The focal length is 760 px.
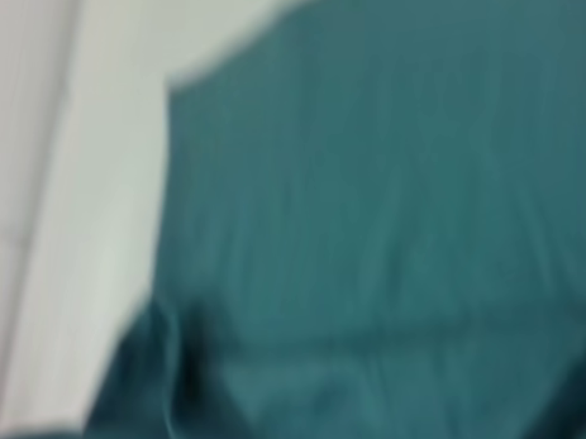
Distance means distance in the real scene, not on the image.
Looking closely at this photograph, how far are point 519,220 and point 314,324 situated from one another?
158 mm

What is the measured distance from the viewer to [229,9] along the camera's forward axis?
658 millimetres

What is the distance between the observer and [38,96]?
1027 mm

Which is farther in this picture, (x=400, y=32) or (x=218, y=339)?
(x=218, y=339)

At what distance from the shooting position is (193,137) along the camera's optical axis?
65.7 centimetres

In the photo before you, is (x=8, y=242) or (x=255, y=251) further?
(x=8, y=242)

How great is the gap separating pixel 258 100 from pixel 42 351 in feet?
1.45

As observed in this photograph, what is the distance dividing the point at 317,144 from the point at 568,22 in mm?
194

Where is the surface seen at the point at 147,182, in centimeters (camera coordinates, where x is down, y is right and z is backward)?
(-3.4, -13.6, -72.8)

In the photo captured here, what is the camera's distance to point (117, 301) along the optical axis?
2.384 ft

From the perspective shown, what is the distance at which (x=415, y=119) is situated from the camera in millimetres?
430

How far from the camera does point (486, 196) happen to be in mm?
373

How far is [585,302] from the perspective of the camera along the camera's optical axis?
0.32m

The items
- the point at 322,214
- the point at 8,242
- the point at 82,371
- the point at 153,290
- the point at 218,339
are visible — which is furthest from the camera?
the point at 8,242

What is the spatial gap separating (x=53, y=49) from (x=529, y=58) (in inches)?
32.01

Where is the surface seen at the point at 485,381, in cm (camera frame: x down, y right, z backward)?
(7.5, 8.9, -35.4)

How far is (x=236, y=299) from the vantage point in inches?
21.38

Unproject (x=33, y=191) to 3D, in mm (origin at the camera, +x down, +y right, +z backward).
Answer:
(-36, -335, -1018)

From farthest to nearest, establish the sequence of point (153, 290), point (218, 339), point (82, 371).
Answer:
point (82, 371), point (153, 290), point (218, 339)

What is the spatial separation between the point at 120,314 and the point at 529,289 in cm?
45.3

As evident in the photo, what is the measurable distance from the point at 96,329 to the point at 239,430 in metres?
0.29

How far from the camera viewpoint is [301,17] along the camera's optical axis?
1.828 feet
